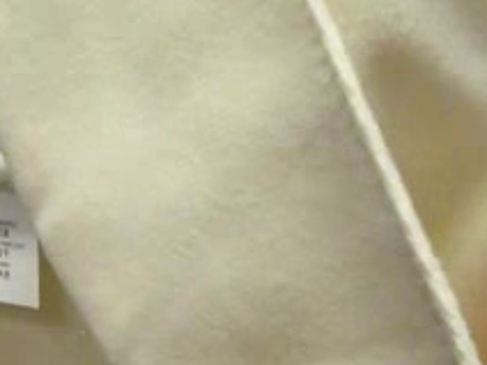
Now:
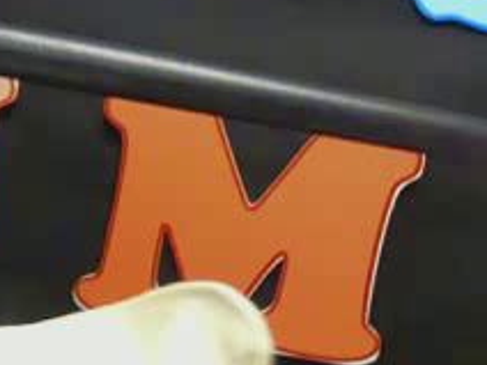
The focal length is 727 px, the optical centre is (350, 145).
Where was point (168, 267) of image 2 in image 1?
hidden
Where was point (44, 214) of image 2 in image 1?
hidden
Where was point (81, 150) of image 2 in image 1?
out of view
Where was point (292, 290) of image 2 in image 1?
hidden
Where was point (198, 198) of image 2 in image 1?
out of view
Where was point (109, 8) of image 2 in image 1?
out of view
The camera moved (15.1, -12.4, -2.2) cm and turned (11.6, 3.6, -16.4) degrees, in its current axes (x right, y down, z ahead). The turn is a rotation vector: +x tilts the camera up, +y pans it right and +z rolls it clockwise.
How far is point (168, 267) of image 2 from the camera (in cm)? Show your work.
In image 1: hidden, so can't triangulate
Estimated depth ≈ 84.5 cm
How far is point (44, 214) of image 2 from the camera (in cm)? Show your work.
In image 1: hidden, so can't triangulate
Estimated depth ≈ 84.1 cm
